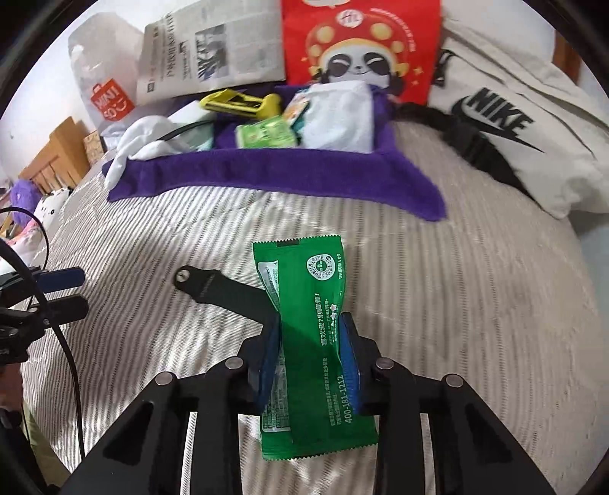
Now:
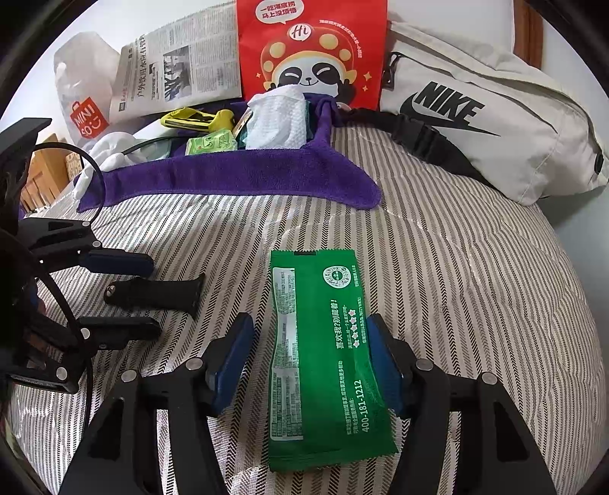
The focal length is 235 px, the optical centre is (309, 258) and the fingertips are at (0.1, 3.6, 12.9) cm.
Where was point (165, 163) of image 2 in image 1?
[219, 155]
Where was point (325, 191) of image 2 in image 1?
[397, 200]
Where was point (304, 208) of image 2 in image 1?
[378, 216]
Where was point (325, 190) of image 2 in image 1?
[397, 199]
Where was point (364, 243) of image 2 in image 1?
[428, 253]
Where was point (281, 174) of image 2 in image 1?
[354, 178]
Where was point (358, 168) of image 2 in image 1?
[430, 180]
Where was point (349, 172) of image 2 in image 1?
[423, 184]
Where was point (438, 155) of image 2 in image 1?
[485, 162]
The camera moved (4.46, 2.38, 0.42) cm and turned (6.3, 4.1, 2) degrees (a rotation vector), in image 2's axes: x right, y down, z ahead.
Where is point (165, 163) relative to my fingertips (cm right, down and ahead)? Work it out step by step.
Match in image 1: (219, 155)
Lens distortion: too large to triangulate
Estimated depth ≈ 18.5 cm
Right of the camera ≈ -14.2 cm
Down from the camera ≈ -9.4 cm
Offset = (right, down, depth) − fingertips = (-14.2, -9.4, 18.5) − (0.1, 3.6, 12.9) = (-14.3, -13.0, 5.6) cm
Between the fingers? no
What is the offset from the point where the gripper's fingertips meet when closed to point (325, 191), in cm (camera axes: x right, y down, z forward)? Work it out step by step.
Match in image 1: (397, 200)
Lens distortion: too large to triangulate
Estimated depth ≈ 18.5 cm
Right of the camera = (x − centre x) × depth / focal length = (325 − 309) × 18.5 / 235 = 1.3 cm
Down from the camera = (y − centre y) × depth / focal length = (191 − 258) × 18.5 / 235 = -5.3 cm
Offset = (right, down, depth) − fingertips = (1.3, -5.3, 18.5) − (0.1, 3.6, 12.9) = (1.2, -8.9, 5.6) cm
Between the fingers? no
